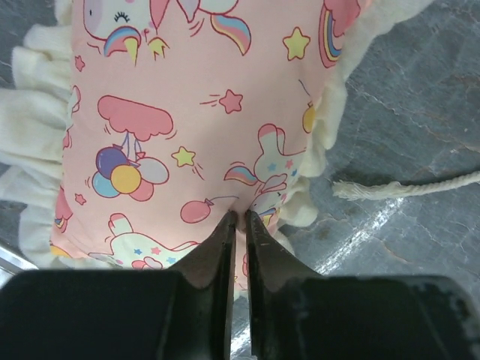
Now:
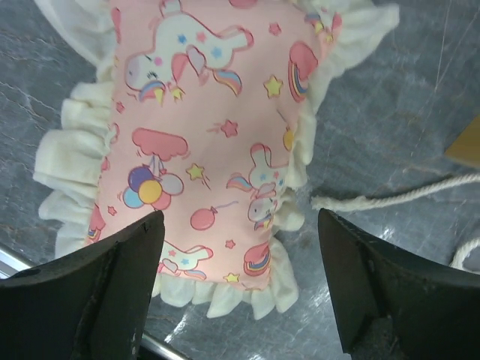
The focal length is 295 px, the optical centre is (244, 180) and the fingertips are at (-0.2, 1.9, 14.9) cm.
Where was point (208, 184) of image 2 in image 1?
[200, 173]
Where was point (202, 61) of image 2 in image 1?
[194, 1]
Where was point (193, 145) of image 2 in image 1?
[181, 122]
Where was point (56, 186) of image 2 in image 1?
[11, 162]
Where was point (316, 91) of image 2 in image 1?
[351, 53]
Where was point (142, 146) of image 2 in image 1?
[112, 120]
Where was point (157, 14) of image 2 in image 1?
out of view
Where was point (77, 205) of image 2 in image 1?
[40, 185]
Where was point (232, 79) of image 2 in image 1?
[237, 30]
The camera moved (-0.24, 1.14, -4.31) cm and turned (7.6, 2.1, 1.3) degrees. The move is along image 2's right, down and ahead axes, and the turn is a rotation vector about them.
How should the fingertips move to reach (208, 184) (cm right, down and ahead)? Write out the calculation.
In image 1: (200, 173)
Lens distortion: small
Without the rotation = (200, 173) rotated by (-7.6, -2.1, -1.3) degrees = (189, 213)
Shift in y = 213 − 184 = 29 px
Pixels from centre = 213 − 180 = 33 px
Depth = (focal length × move down − pixels from centre × move ahead) / shift = (295 × 1.14 − 33 × (-4.31)) / 29 = (336.3 − (-142.23)) / 29 = 478.53 / 29 = 16.5 cm
Right of the camera = (x − centre x) × depth / focal length = (208 − 244) × 16.5 / 295 = -2.0 cm
Down from the camera = (y − centre y) × depth / focal length = (184 − 180) × 16.5 / 295 = 0.2 cm
From the fingertips = (right, down, depth) − fingertips = (-2.0, 0.2, 16.5) − (-0.2, 1.9, 14.9) = (-1.8, -1.7, 1.6) cm
Is that point where the fingertips would close? no
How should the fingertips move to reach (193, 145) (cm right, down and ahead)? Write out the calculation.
In image 1: (181, 122)
Lens distortion: small
Without the rotation = (181, 122) rotated by (-7.6, -2.1, -1.3) degrees = (170, 163)
Shift in x = 170 − 193 = -23 px
Pixels from centre = 170 − 244 = -74 px
Depth = (focal length × move right − pixels from centre × move ahead) / shift = (295 × (-0.24) − (-74) × (-4.31)) / (-23) = (-70.8 − 318.94) / (-23) = -389.74 / (-23) = 16.9 cm
Right of the camera = (x − centre x) × depth / focal length = (193 − 244) × 16.9 / 295 = -2.9 cm
Down from the camera = (y − centre y) × depth / focal length = (145 − 180) × 16.9 / 295 = -2.0 cm
From the fingertips = (right, down, depth) − fingertips = (-2.9, -2.0, 16.9) − (-0.2, 1.9, 14.9) = (-2.7, -3.9, 2.0) cm
Is that point where the fingertips would close? no
